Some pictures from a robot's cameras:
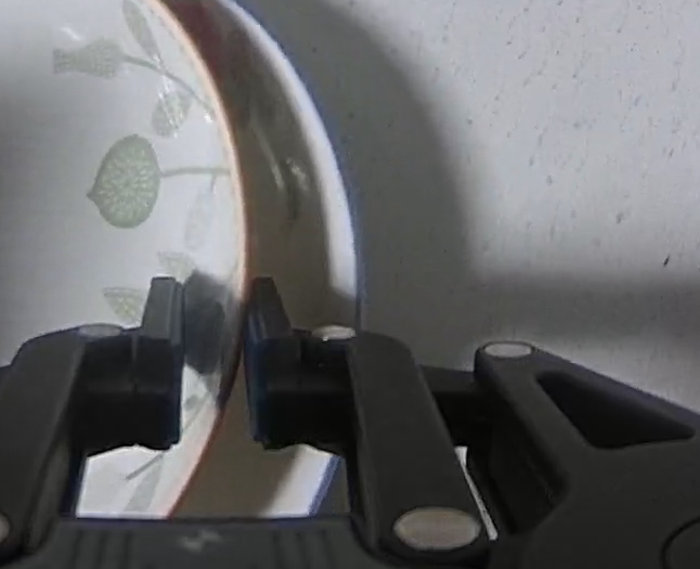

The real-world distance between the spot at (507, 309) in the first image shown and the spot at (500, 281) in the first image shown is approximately 0.7 cm.
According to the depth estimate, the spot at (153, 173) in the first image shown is 18.3 cm from the camera.
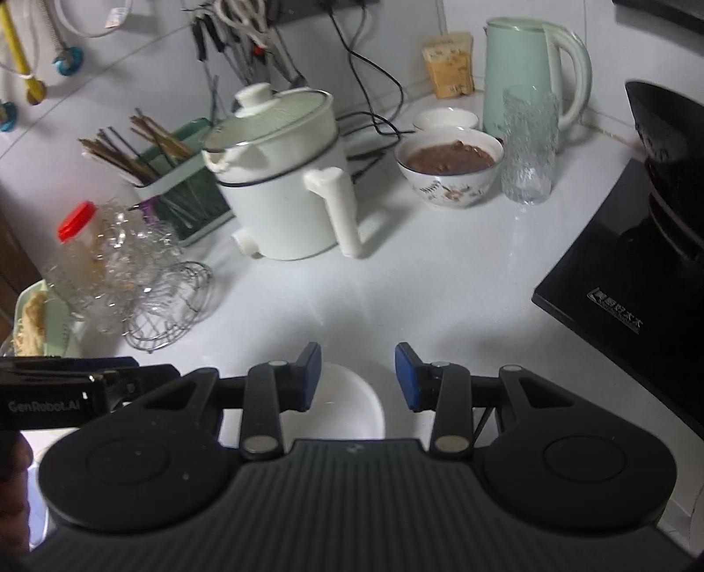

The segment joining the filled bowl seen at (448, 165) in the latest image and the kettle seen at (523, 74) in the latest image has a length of 20.4 cm.
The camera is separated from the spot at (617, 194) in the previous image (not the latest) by 17.9 cm.
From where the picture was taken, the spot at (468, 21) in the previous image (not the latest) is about 19.6 cm away.
